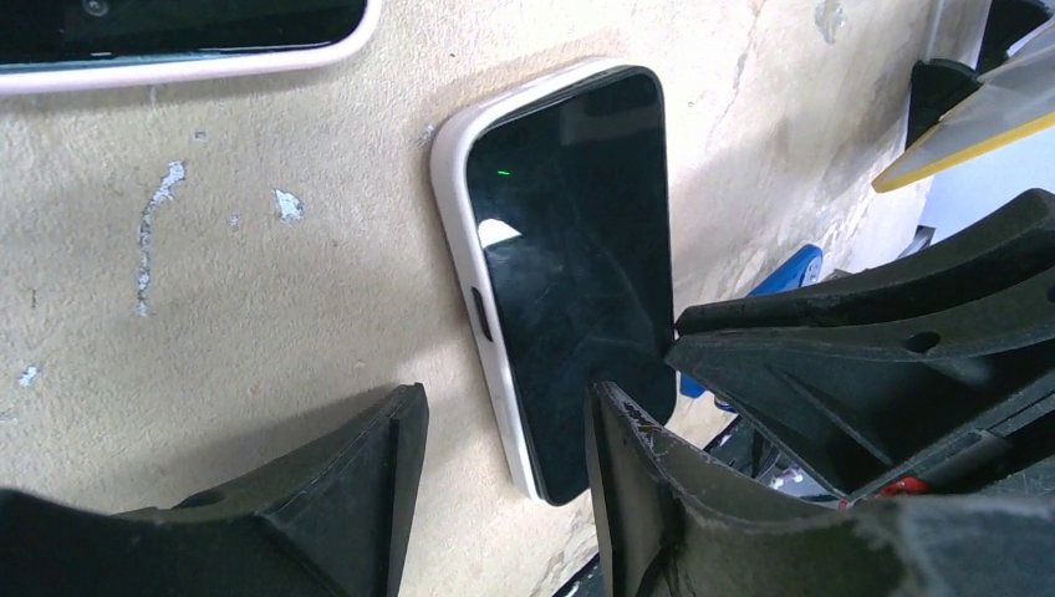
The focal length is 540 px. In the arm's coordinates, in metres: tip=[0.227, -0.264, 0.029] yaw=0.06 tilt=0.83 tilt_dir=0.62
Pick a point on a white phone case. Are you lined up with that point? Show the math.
White phone case: at (467, 124)
Spot straight below the gripper: (456, 360)
Gap right in the picture ≈ -0.002 m
Gap up in the picture ≈ 0.070 m
Picture right, in the arm's axes = (cos(yaw), sin(yaw)) = (cos(0.06), sin(0.06)) = (0.998, 0.060)
Picture up, in the arm's axes = (-sin(yaw), cos(yaw)) = (-0.060, 0.998)
Move = gap right × picture right + gap up × picture up = -0.002 × (0.998, 0.060) + 0.070 × (-0.060, 0.998) = (-0.006, 0.070) m
Target = tip + move = (0.227, -0.264) + (-0.006, 0.070) = (0.221, -0.194) m
Distance to move = √((-0.006)² + 0.070²) = 0.070 m
Lined up (within 0.02 m)? 0.070 ≥ 0.02, so no
